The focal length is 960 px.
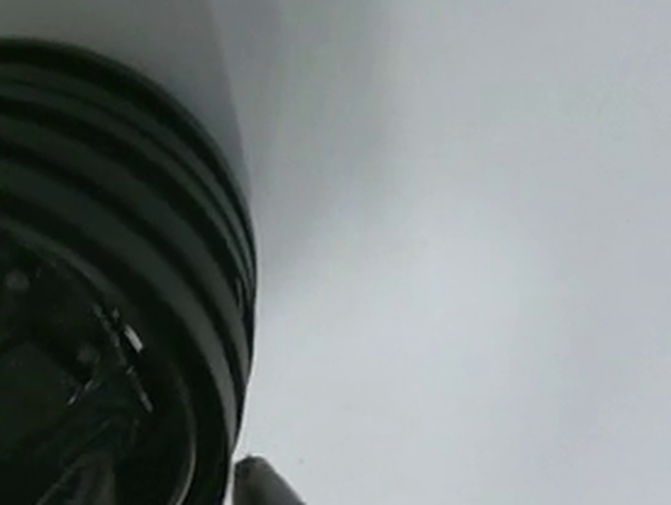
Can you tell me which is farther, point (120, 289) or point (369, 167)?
point (369, 167)

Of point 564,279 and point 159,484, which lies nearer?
point 159,484

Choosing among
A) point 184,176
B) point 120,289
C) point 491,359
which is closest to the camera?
point 120,289

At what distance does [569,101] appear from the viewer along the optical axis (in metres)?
0.185

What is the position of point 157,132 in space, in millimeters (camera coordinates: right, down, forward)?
(-31, -21, 166)

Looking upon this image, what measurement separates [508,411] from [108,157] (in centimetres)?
11.5

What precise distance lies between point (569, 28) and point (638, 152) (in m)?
0.028

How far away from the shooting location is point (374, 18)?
6.96 inches

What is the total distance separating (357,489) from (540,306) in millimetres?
67

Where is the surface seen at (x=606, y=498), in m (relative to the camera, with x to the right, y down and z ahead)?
(0.064, 0.060, 0.236)

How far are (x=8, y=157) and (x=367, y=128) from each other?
7.2cm

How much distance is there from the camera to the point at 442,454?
0.231 metres

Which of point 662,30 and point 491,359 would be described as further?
point 491,359

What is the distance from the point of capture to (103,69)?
173 millimetres

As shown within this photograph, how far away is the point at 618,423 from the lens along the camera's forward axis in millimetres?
224

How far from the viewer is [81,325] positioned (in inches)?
6.07

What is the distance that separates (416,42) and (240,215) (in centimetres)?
4.4

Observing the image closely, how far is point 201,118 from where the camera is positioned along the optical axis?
187 mm

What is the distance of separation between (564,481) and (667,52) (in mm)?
104

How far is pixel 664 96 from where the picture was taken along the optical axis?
7.24 inches

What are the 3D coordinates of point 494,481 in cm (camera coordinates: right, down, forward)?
(3.8, 5.6, 23.5)

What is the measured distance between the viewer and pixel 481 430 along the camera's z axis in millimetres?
226

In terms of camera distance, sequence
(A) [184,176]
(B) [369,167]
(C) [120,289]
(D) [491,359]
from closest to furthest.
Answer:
(C) [120,289] < (A) [184,176] < (B) [369,167] < (D) [491,359]
